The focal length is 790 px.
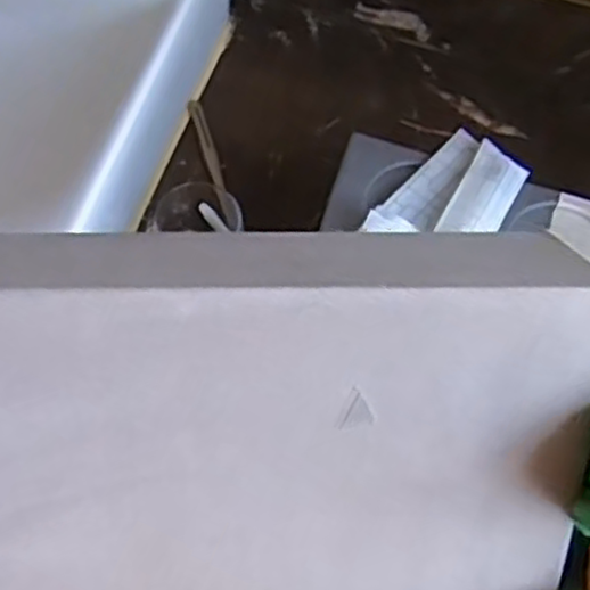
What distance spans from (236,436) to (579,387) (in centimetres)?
9.7

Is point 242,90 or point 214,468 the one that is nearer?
point 214,468

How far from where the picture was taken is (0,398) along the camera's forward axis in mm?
215

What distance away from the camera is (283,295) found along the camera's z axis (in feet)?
0.71

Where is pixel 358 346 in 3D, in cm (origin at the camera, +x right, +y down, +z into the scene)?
(1.7, 1.5, 22.4)

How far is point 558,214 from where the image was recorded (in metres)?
0.65

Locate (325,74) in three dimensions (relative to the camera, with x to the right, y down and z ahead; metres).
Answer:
(0.028, -0.228, 0.859)

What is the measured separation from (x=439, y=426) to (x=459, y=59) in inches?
28.40

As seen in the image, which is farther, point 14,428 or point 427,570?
point 427,570

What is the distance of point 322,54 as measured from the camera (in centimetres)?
87.2

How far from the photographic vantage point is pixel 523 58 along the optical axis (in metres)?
0.86

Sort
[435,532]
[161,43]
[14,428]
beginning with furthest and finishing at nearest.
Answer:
[161,43] → [435,532] → [14,428]

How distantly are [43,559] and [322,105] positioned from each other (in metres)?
0.67

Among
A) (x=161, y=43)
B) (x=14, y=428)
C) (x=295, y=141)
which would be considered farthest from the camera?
(x=295, y=141)

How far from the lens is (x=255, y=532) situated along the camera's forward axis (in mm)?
243

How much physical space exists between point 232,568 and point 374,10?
0.73m

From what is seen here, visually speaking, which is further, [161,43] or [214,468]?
[161,43]

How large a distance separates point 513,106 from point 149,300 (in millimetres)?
756

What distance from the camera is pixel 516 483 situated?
240 mm

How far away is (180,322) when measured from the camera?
0.21 m

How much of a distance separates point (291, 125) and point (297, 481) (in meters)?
0.63

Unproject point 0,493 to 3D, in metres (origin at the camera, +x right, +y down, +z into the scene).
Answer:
(-0.088, 0.060, 0.225)

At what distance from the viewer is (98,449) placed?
225 millimetres
